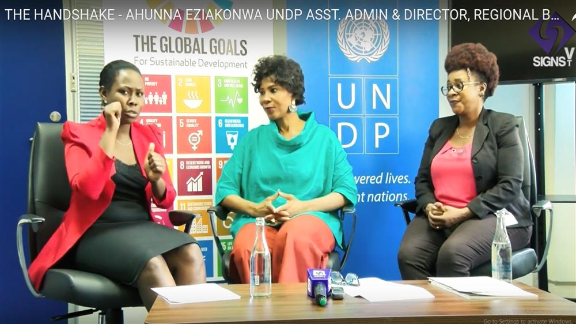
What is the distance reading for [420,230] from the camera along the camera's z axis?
8.89 ft

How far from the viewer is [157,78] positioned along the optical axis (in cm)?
321

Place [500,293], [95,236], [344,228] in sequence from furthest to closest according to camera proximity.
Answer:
[344,228]
[95,236]
[500,293]

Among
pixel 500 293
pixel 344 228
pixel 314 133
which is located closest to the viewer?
pixel 500 293

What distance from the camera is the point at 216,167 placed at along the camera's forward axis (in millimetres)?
3324

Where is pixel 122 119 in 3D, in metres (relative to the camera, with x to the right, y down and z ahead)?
(-0.78, -0.20, 2.56)

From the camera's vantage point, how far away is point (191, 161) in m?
3.29

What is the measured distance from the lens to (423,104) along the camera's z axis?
357 cm

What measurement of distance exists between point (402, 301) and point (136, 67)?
5.49 ft

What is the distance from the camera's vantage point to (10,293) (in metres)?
3.06

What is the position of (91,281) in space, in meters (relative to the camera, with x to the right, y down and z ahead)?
(-0.75, 0.45, 2.06)

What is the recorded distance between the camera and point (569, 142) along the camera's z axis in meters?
3.72

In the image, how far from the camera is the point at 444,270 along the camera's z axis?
2.44 meters

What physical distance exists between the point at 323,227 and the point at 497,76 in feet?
4.08

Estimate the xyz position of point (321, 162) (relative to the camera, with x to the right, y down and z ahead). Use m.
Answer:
(0.18, 0.00, 2.84)

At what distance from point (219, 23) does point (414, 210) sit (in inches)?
63.6

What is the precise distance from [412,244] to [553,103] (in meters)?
1.83

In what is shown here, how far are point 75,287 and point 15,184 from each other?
1.32 m

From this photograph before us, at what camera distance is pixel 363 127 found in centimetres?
350

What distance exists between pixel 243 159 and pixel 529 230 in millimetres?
1486

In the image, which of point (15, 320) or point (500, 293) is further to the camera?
point (15, 320)

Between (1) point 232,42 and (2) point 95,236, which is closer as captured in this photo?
(2) point 95,236
